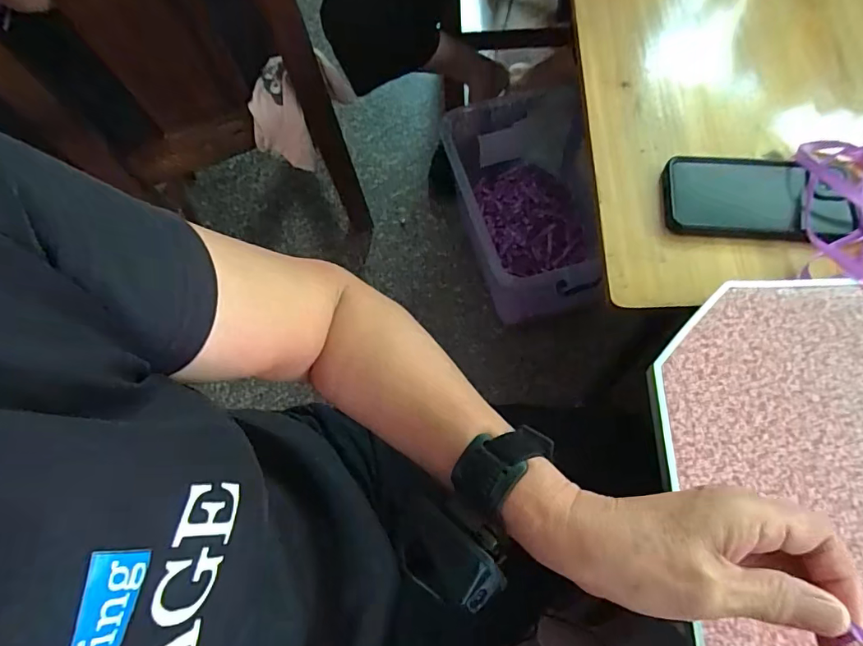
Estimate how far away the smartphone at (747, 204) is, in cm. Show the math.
Edge pixels: (661, 197), (850, 203)
Real size across the view: about 16.9 cm
Size in the image = sqrt((850 - 661)^2 + (203 - 197)^2) = 189 px
Focal length: about 480 px
Depth = focal length * real size / size in the image = 480 * 16.9 / 189 = 42.9 cm
